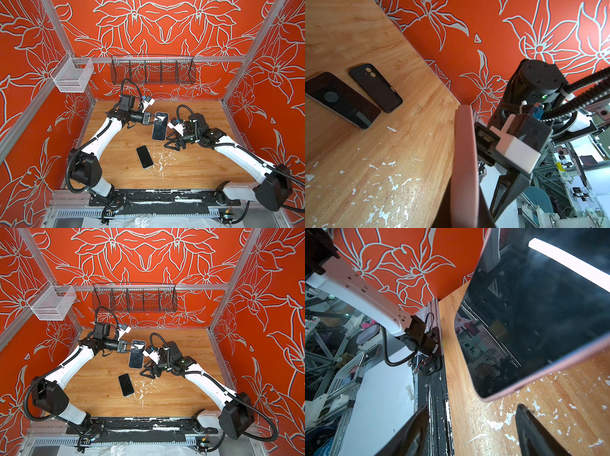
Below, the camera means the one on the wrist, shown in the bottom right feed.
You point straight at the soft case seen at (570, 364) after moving 35 mm right and 60 mm up.
